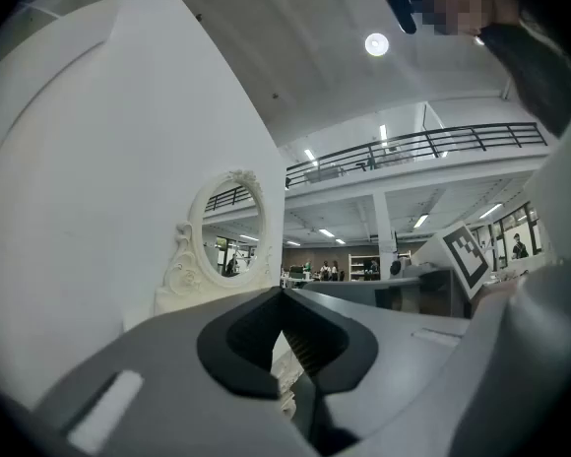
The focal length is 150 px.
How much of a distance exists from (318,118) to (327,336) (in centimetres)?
551.6

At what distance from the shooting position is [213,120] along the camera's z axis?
0.733 metres

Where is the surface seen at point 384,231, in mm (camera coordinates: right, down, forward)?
(1710, 79, 2320)

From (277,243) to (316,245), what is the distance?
19.012 feet

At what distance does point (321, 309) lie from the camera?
3.08 inches

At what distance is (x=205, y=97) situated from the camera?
26.29 inches

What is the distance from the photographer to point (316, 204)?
3.407 m

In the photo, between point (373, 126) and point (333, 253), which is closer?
point (373, 126)

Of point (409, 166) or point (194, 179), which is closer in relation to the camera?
point (194, 179)

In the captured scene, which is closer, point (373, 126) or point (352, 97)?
point (352, 97)

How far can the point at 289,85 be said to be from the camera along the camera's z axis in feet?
10.509

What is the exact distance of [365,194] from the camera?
2813mm

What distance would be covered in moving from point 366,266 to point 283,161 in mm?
5923

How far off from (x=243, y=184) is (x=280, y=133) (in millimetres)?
5027

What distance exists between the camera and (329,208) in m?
3.634

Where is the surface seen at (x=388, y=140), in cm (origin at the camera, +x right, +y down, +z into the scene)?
(274.2, -227.7, 310.0)

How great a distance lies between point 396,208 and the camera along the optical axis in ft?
10.983
